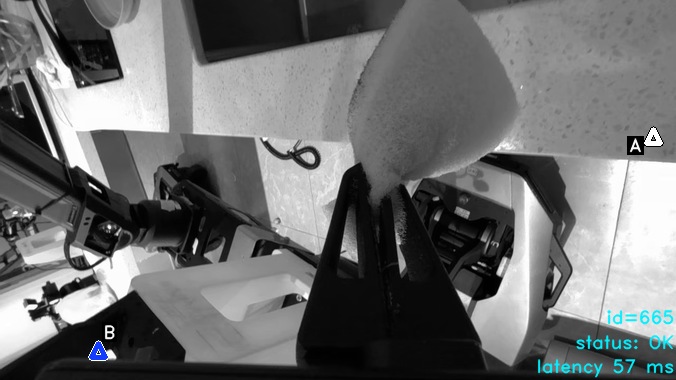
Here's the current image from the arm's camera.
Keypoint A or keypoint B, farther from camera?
Keypoint B.
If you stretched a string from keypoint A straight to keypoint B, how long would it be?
43.6 cm.
